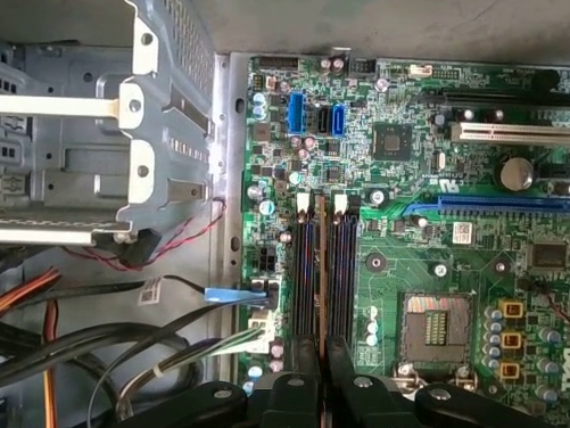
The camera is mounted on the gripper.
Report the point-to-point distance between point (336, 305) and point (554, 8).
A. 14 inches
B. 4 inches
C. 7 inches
C
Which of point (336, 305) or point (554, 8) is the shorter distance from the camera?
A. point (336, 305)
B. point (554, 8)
B
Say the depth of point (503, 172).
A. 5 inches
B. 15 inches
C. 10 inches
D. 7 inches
C
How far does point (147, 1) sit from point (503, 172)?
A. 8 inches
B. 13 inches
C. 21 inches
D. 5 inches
A
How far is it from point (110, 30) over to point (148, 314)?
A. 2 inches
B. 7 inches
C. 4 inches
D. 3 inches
B
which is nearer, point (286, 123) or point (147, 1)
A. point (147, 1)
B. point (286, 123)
A
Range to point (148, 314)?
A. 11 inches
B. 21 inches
A
